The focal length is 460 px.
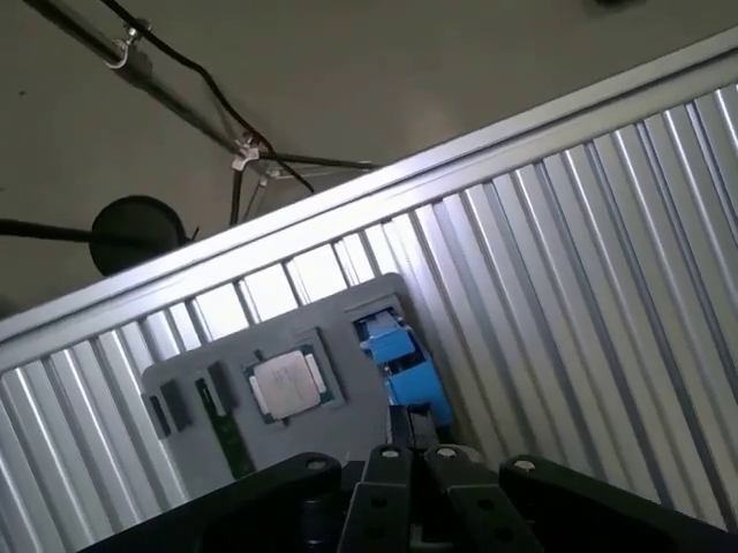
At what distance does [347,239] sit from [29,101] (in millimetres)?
1194

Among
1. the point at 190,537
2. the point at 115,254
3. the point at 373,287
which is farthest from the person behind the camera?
the point at 115,254

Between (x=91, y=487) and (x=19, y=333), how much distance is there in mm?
129

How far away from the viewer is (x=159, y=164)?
3.633ft

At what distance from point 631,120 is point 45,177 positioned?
1.259m

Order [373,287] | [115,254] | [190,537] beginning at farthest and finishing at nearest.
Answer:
[115,254] → [373,287] → [190,537]

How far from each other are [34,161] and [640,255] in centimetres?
131.0

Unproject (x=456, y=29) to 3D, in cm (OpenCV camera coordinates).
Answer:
(21.8, -63.2, 112.8)

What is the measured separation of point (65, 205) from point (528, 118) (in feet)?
3.779

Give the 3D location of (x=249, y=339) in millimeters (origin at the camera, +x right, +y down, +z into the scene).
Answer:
(-88, 42, 338)

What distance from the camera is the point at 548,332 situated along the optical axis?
34.7cm

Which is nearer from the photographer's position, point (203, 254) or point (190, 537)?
point (190, 537)

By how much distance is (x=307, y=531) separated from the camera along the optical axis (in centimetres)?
10.4

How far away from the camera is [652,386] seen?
34.4cm

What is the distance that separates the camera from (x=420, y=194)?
34.7cm

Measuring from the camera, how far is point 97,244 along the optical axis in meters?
1.054

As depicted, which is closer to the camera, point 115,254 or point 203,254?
point 203,254

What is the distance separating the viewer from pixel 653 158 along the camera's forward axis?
1.136 ft

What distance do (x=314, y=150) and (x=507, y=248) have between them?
2.808 ft

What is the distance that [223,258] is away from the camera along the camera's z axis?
346 millimetres

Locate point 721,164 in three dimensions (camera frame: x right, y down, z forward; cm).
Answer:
(26.4, -8.9, 33.8)

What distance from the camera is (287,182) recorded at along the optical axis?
3.460ft

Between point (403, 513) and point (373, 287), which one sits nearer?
point (403, 513)
